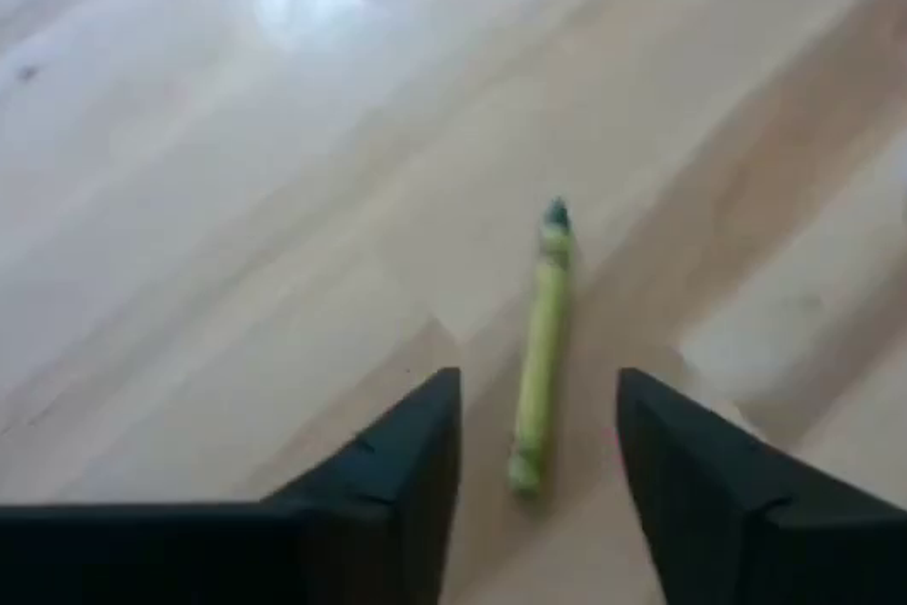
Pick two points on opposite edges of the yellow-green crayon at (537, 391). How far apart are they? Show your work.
Physical size ≈ 9.2 cm
Opposite edges: (523, 495), (563, 202)
Size in the image = √((563 − 523)² + (495 − 202)²) = 296 px
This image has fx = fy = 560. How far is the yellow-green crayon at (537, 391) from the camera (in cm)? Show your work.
Distance = focal length × physical size ÷ size in the image = 560 × 9.2 ÷ 296 = 17.4 cm
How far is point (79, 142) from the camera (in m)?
0.206
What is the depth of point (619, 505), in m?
0.151
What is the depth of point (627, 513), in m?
0.151
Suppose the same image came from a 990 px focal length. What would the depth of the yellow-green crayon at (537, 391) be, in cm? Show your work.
Distance = focal length × physical size ÷ size in the image = 990 × 9.2 ÷ 296 = 30.8 cm
